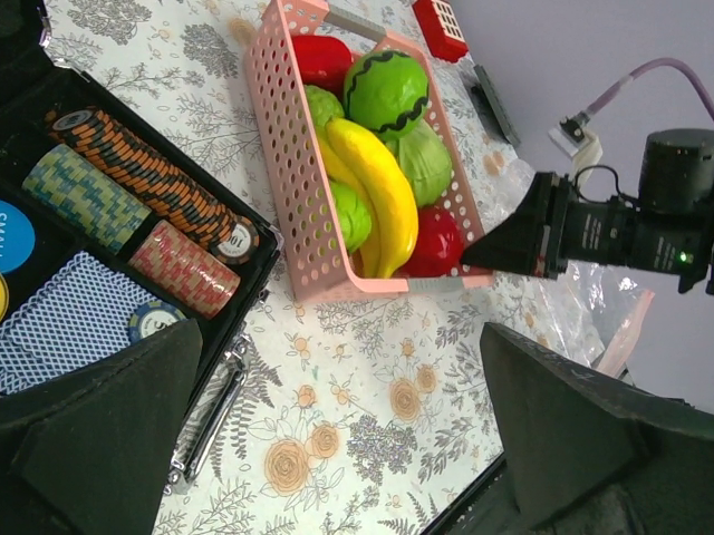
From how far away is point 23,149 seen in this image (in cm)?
30.6

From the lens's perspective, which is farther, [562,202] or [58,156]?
[562,202]

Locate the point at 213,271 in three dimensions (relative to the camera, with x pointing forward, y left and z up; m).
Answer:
(0.329, 0.099, -0.003)

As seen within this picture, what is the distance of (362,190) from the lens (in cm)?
41.8

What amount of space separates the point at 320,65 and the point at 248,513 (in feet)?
1.287

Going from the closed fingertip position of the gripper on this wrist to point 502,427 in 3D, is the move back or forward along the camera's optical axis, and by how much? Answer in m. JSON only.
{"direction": "back", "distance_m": 0.019}

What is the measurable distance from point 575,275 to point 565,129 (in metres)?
0.431

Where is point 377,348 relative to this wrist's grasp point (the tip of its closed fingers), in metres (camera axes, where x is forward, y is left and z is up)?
(0.322, -0.026, -0.059)

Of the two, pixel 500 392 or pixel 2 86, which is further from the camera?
pixel 2 86

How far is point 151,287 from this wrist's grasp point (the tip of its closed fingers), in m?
0.218

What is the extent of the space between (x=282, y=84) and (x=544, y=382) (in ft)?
1.295

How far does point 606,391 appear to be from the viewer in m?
0.091

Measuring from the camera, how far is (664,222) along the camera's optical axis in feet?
1.318

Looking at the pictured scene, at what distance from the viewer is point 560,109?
826 millimetres

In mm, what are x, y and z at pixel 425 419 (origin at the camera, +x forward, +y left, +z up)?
(480, -68, -153)

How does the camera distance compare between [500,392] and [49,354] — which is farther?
[49,354]

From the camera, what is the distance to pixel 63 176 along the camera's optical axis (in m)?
0.286

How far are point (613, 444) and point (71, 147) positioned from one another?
0.345 m

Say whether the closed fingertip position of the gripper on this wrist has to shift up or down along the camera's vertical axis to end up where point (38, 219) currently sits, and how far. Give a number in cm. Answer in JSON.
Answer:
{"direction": "up", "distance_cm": 5.1}

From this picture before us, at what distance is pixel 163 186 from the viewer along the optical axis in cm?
33.2

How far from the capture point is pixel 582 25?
2.544 ft

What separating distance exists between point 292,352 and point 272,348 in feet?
0.065

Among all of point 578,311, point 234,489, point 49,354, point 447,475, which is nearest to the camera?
point 49,354

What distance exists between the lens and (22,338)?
0.258 m

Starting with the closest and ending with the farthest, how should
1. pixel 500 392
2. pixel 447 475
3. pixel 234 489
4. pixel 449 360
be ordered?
pixel 500 392, pixel 234 489, pixel 447 475, pixel 449 360

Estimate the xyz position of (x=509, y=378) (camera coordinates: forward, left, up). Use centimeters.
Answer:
(12.5, -3.9, -2.9)

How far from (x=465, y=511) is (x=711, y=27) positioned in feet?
2.361
